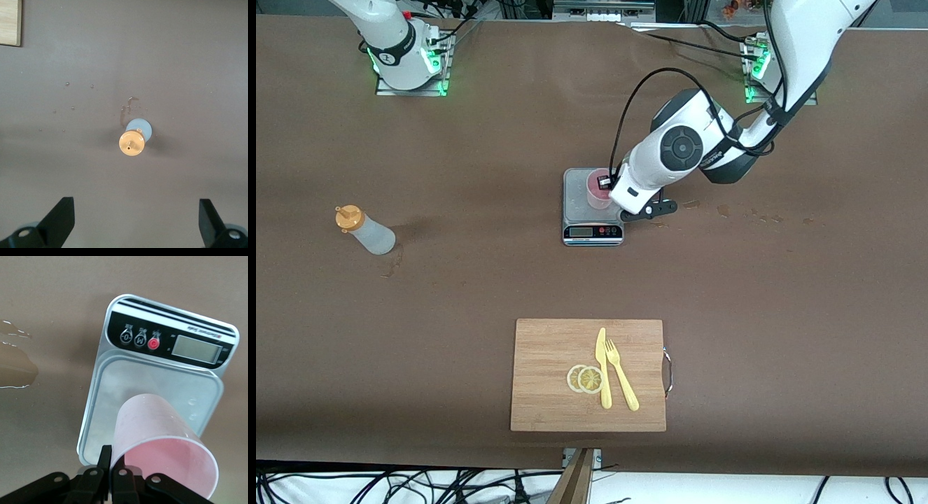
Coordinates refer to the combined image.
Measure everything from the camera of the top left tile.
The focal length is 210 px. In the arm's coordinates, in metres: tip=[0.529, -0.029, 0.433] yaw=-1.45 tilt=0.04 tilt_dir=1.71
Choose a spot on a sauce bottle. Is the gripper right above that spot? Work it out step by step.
Sauce bottle: pixel (133, 138)
Where the gripper would land: (154, 128)
Offset right in the image ~ -0.037 m
Offset up in the image ~ 0.000 m
Image right, in the arm's axes = (cos(yaw), sin(yaw)) = (cos(-1.45), sin(-1.45)) = (0.121, -0.993)
Image up, in the arm's axes = (-sin(yaw), cos(yaw)) = (0.993, 0.121)
Move = offset right * image right + offset up * image up = -0.037 * (0.121, -0.993) + 0.000 * (0.993, 0.121) = (-0.004, 0.037) m
New position = tip + move = (0.529, -0.029) + (-0.004, 0.037) = (0.525, 0.008) m
Length of the move = sqrt((-0.004)**2 + 0.037**2) = 0.037 m
Lined up (within 0.02 m)? 0.037 >= 0.02, so no
